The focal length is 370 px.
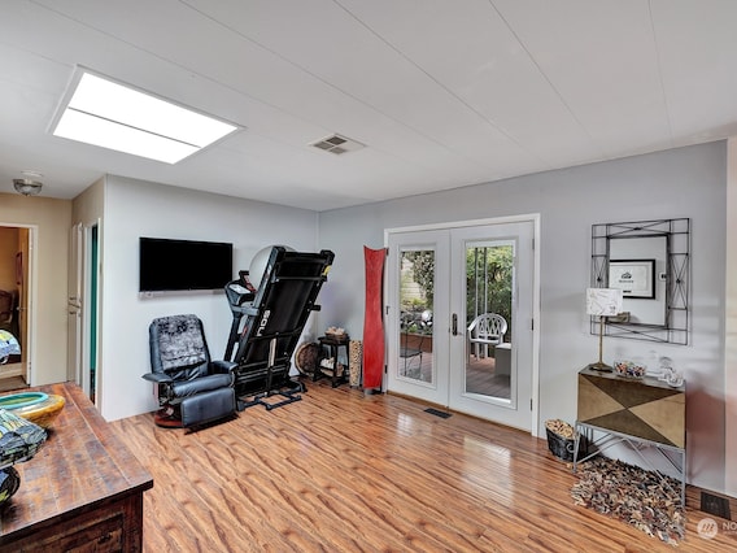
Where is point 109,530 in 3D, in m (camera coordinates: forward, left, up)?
(1.21, 0.82, -0.81)

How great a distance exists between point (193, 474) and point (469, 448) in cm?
225

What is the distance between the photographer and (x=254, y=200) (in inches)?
196

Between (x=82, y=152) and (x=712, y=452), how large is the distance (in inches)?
208

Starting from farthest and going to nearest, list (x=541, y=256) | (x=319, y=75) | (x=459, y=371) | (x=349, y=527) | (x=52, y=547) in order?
1. (x=459, y=371)
2. (x=541, y=256)
3. (x=349, y=527)
4. (x=319, y=75)
5. (x=52, y=547)

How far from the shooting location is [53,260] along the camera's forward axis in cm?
524

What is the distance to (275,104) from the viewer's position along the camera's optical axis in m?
2.13

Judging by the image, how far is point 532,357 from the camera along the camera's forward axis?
345cm

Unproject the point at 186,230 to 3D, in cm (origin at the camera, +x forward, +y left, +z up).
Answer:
(436, 210, 53)

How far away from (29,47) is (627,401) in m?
3.92

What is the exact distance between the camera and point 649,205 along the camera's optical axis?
2.81m

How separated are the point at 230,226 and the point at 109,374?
205 cm

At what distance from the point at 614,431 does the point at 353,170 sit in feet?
9.81

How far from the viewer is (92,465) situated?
4.51 feet

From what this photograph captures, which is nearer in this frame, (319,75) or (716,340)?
(319,75)

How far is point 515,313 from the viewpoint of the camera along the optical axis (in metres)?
3.59

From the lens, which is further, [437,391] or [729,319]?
[437,391]

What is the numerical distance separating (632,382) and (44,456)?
331cm

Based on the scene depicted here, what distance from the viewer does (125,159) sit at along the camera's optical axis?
10.6 feet

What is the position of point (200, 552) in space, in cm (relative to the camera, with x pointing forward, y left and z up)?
(205, 91, -151)

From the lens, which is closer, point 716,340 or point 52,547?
point 52,547

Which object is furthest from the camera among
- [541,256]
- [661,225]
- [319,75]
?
[541,256]

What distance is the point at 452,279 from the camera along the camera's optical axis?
164 inches
